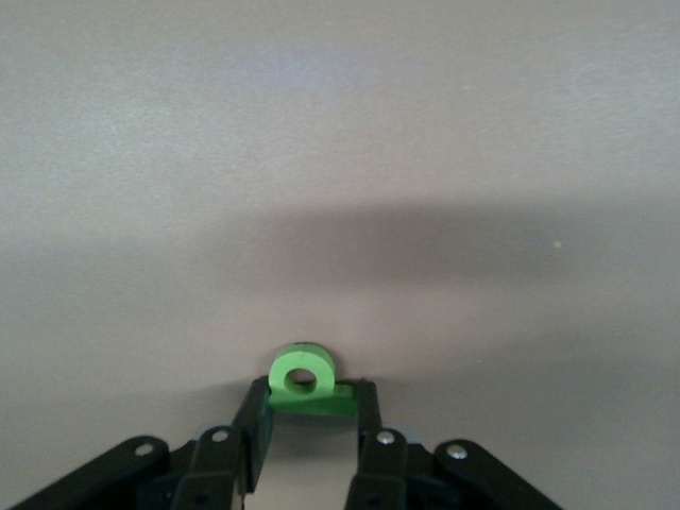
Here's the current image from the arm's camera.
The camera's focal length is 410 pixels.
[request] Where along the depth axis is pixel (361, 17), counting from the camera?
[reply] 0.14 m
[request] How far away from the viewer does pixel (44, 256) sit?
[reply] 0.15 m
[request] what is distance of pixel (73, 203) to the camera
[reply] 0.15 m
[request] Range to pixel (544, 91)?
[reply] 0.14 m
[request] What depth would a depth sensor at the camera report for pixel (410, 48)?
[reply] 0.14 m
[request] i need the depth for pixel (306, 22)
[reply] 0.14 m
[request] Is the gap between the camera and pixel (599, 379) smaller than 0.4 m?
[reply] yes
